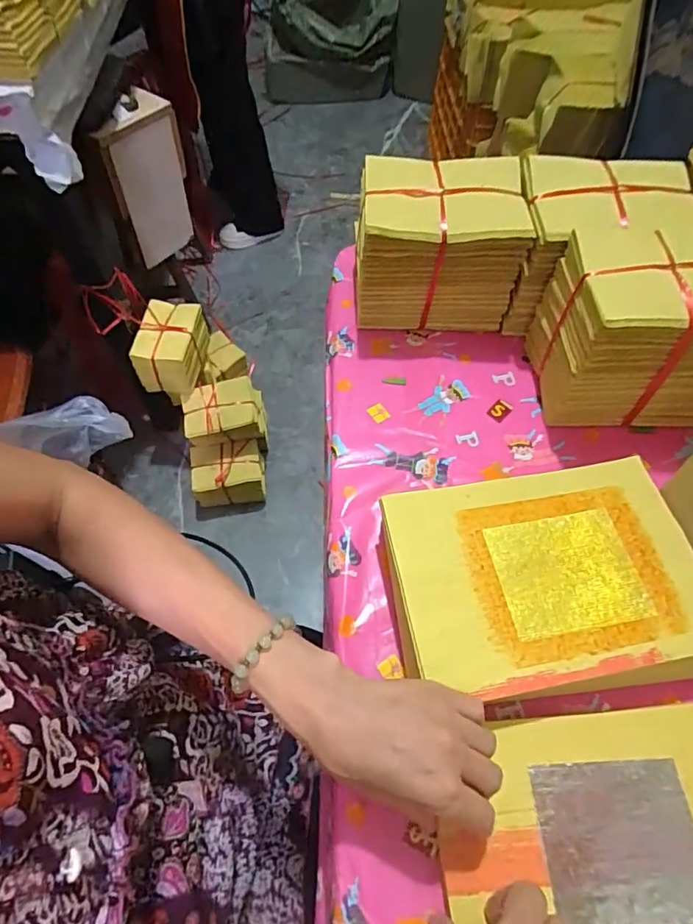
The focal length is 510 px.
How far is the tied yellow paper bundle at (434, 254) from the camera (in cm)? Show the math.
Endpoints: (355, 238), (535, 238)
Physical size ~ 19.5 cm
Apparent size = 535 - 355 = 180 px
Distance = focal length * physical size / apparent size = 510 * 19.5 / 180 = 55.2 cm
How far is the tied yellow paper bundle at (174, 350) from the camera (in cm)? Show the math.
Endpoints: (173, 303), (174, 402)
Physical size ~ 22.4 cm
Apparent size = sqrt((174 - 173)**2 + (402 - 303)**2) = 99 px
Distance = focal length * physical size / apparent size = 510 * 22.4 / 99 = 115.4 cm
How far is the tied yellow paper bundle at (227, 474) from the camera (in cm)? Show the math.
Endpoints: (190, 474), (265, 474)
Physical size ~ 18.6 cm
Apparent size = 265 - 190 = 75 px
Distance = focal length * physical size / apparent size = 510 * 18.6 / 75 = 126.5 cm
